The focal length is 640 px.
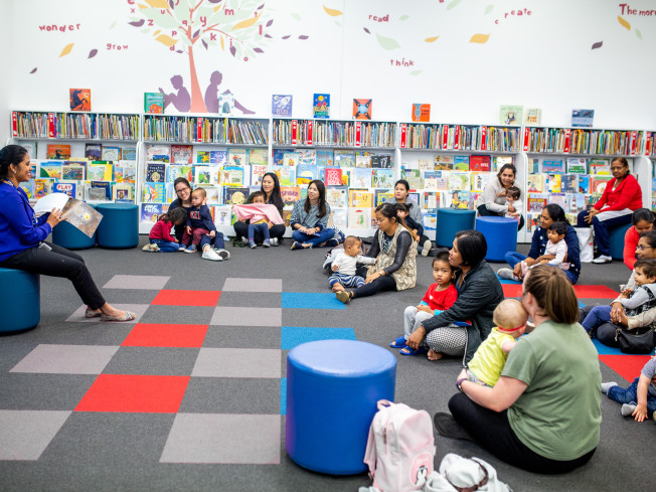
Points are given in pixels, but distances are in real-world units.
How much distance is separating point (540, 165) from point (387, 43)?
2752mm

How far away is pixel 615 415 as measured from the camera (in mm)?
3443

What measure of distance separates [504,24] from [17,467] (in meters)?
8.25

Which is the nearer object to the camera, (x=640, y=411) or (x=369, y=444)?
(x=369, y=444)

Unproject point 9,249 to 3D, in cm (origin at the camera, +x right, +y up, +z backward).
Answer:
(-211, -2, -422)

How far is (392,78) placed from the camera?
884cm

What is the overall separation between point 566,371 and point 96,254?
592 centimetres

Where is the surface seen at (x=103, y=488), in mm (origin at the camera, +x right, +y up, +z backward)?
(-877, -946, -2490)

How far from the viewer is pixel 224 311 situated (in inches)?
203

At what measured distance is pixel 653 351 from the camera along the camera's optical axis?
4.45m

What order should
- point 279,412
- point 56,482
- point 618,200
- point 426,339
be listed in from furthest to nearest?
point 618,200 → point 426,339 → point 279,412 → point 56,482

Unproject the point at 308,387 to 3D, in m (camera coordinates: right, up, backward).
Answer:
(-0.08, -0.57, -2.60)

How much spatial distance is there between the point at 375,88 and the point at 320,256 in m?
2.67

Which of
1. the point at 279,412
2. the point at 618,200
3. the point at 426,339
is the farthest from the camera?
the point at 618,200

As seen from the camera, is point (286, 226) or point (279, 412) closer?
point (279, 412)

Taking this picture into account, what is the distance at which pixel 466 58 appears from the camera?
350 inches

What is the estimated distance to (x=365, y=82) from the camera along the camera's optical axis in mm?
8819

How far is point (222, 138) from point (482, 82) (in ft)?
12.0

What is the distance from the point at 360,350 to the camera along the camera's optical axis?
283cm

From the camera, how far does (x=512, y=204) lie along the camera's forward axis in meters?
8.17

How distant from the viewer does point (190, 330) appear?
4611 millimetres

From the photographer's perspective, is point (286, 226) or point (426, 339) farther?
point (286, 226)

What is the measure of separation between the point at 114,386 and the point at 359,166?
5996 mm
